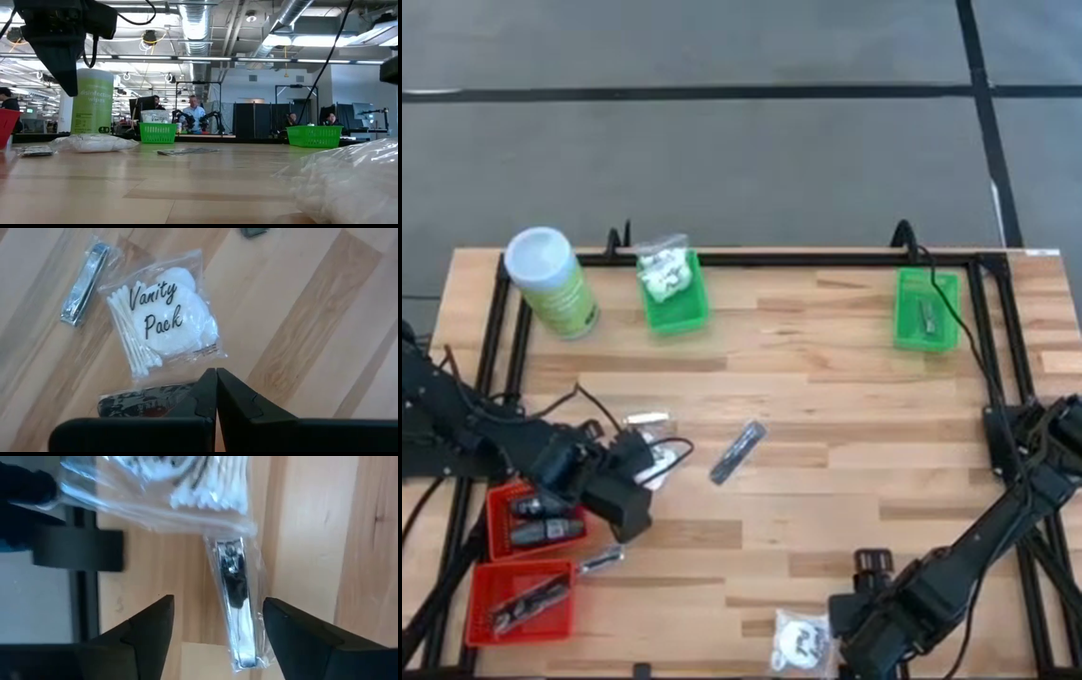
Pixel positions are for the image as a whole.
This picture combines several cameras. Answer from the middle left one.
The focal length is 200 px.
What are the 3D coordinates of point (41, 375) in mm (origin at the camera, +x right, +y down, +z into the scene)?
(-151, 32, 190)

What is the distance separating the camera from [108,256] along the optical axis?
0.608 feet

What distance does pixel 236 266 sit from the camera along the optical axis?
0.186m

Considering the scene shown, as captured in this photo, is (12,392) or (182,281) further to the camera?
(12,392)

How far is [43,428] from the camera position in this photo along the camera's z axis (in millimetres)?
192

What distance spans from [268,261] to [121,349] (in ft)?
0.523

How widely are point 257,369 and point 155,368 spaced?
0.308 ft

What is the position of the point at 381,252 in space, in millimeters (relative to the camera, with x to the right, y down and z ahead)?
(168, -83, 185)

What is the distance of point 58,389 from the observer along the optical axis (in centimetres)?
19.0

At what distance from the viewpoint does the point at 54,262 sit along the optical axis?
186 millimetres

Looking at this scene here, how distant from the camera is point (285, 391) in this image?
0.622ft

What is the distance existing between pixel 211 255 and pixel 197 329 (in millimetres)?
74

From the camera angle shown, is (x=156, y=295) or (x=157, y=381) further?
(x=157, y=381)

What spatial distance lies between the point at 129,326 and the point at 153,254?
0.071 meters

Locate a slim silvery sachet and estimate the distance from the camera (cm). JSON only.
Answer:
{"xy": [84, 285], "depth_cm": 18.1}

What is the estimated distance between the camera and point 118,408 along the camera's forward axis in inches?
7.48

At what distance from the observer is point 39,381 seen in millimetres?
190
